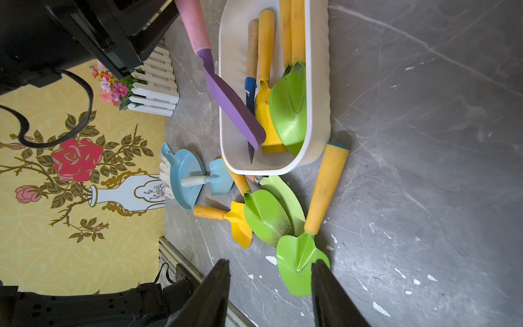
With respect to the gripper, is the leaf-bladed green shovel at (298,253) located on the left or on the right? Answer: Right.
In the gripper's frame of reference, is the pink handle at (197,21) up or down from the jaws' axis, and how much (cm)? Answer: Up by 12.2 cm.
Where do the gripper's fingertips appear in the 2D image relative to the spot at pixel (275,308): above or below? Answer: Above.
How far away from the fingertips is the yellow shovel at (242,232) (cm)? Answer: Approx. 26.2 cm.
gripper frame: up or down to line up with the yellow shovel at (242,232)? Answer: Down.
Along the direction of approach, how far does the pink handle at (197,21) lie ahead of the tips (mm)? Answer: Approx. 142 mm.
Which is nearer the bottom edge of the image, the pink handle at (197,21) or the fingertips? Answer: The fingertips.
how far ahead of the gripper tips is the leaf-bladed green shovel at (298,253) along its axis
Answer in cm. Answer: Approx. 10.0 cm.
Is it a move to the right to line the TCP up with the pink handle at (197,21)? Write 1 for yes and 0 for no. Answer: 0
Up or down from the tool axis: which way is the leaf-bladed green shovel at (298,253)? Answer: Down.
